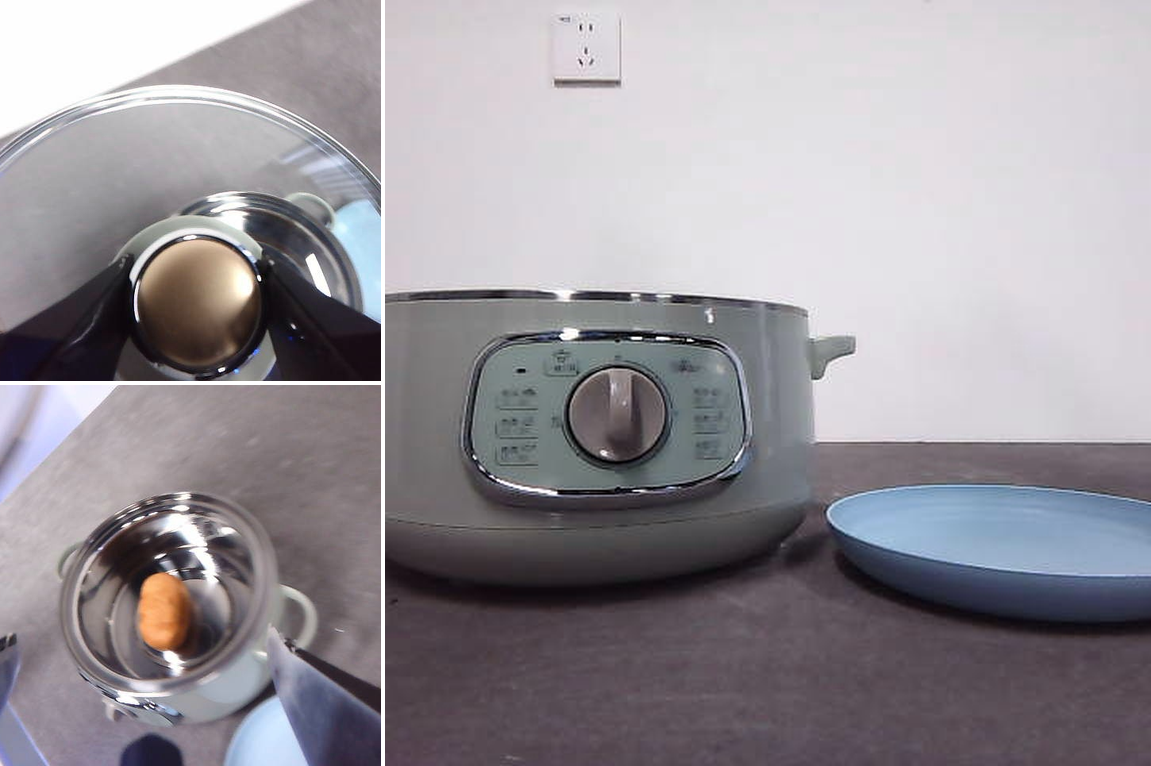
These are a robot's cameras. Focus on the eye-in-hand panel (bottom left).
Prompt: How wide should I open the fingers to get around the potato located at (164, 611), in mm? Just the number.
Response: 63

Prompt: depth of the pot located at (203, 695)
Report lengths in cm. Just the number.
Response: 32.7

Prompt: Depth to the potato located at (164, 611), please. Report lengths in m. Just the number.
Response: 0.385

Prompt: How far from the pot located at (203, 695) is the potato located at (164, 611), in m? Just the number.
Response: 0.097

